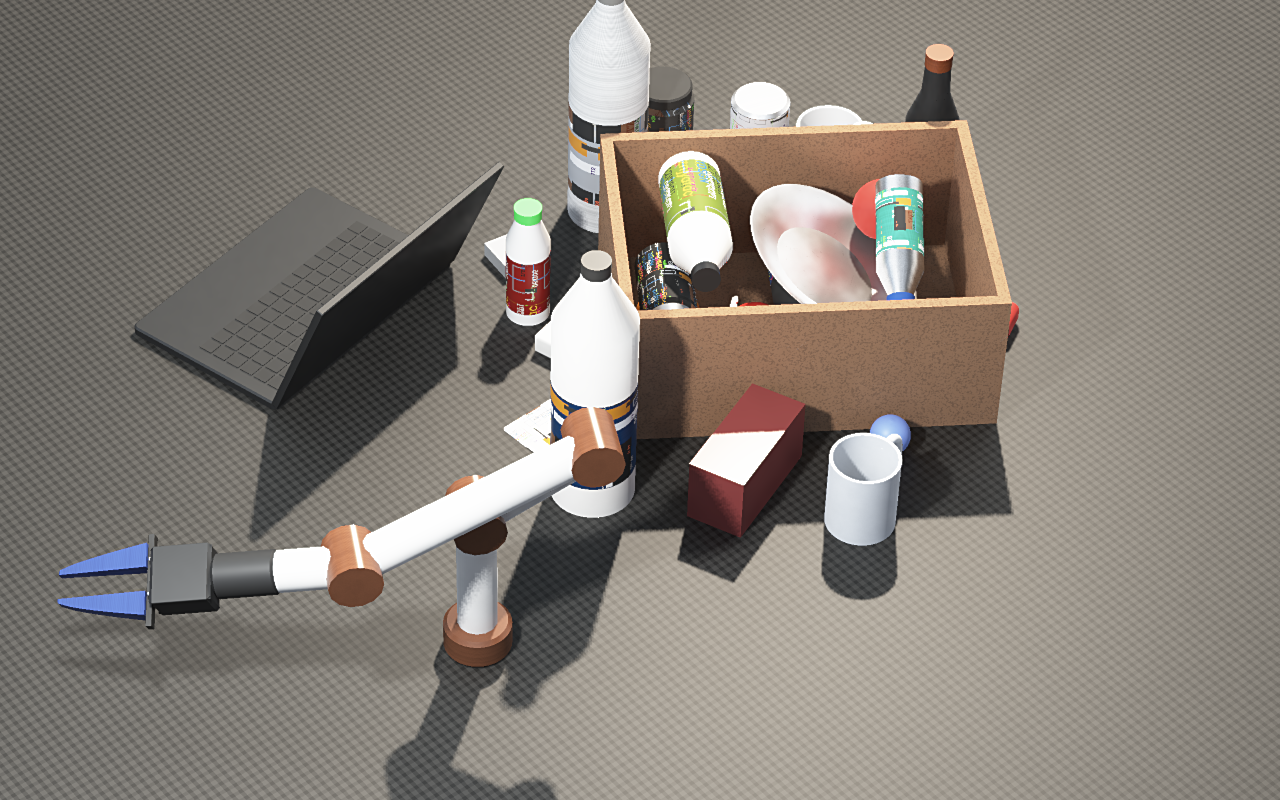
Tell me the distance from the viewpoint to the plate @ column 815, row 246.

About 3.72 m from the camera.

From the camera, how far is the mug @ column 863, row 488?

Approximately 3.48 m.

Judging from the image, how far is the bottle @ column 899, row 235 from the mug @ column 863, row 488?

About 0.31 m.

